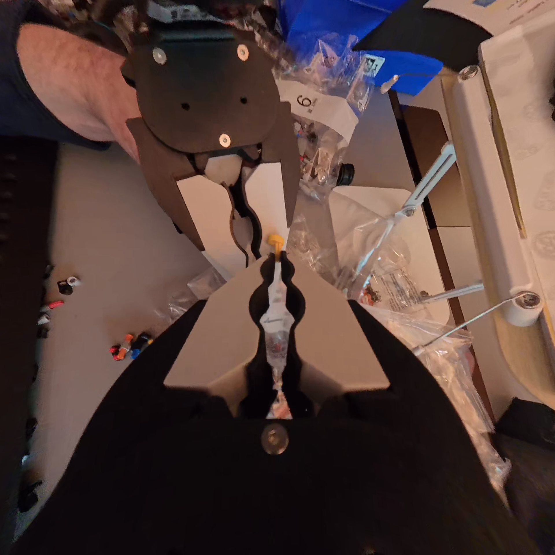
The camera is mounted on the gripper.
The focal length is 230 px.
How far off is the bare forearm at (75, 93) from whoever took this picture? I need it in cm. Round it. Looks like 16 centimeters.
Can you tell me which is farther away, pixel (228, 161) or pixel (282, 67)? Pixel (282, 67) sits farther back.
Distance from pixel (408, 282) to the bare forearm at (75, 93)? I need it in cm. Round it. Just about 37 centimeters.
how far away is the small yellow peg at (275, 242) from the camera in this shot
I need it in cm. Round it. 15 centimeters from the camera.
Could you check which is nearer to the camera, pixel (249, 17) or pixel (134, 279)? Going with pixel (134, 279).
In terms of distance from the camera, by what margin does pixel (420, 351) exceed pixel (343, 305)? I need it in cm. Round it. Estimated 18 centimeters.
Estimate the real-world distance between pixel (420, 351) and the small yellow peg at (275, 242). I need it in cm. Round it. Close to 23 centimeters.
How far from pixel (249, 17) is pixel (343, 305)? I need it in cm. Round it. I get 49 centimeters.
